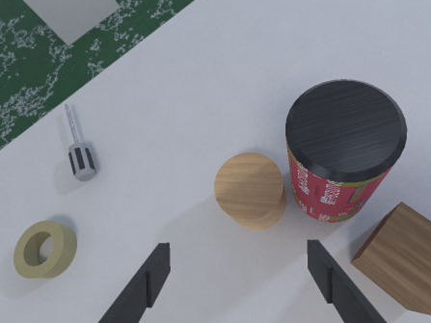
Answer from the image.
From the screwdriver at <79, 155> to the cylinder at <250, 191> it is 19.9 centimeters.
From the can at <341, 147> to the block at <412, 260> it is 10.0 centimeters.
From point <329, 227> to point <242, 157> it is 9.8 centimeters.
From point <349, 101> to point <319, 206> it is 8.2 centimeters.
